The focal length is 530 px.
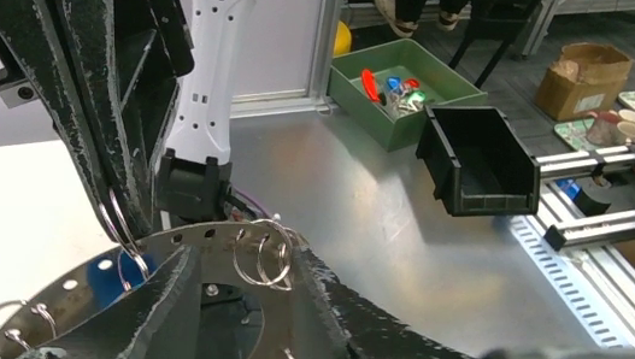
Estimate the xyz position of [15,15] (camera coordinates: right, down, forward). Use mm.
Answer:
(-87, -48, 142)

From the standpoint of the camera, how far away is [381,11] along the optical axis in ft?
8.93

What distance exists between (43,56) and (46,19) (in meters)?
0.01

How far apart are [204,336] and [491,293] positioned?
1.171 ft

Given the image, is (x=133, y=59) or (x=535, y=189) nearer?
(x=133, y=59)

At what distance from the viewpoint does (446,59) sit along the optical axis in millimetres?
2633

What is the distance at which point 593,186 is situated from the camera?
33.60 inches

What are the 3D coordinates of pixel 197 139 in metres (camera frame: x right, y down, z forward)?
(-0.126, -0.042, 0.533)

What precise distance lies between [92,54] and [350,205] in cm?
61.7

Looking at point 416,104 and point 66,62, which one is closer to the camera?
point 66,62

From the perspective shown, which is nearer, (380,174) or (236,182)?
(236,182)

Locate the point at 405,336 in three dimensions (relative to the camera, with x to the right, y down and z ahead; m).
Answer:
(0.014, 0.025, 0.084)

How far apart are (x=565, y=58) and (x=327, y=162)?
2.27 metres

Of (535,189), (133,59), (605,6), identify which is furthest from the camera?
(605,6)

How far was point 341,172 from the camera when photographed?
0.80 meters

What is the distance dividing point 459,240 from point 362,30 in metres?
2.26

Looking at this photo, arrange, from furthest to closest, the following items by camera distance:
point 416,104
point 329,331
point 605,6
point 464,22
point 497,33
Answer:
point 605,6 > point 464,22 > point 497,33 > point 416,104 > point 329,331

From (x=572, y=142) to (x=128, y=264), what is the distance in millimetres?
2688

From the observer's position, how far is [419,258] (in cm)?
69.7

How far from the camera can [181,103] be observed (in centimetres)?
53.2

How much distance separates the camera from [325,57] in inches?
34.69

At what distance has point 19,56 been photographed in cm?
14.2

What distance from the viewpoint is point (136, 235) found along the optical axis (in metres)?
0.15
